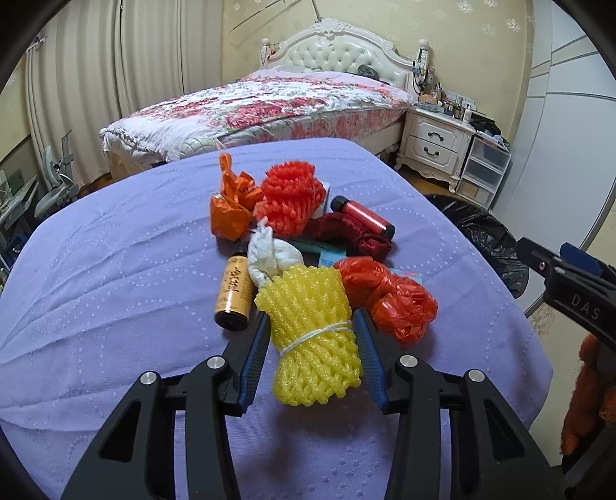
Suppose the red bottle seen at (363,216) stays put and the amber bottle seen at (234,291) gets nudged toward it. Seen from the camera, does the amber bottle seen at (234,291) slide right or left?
right
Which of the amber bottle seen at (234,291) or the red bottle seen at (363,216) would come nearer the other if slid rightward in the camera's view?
the amber bottle
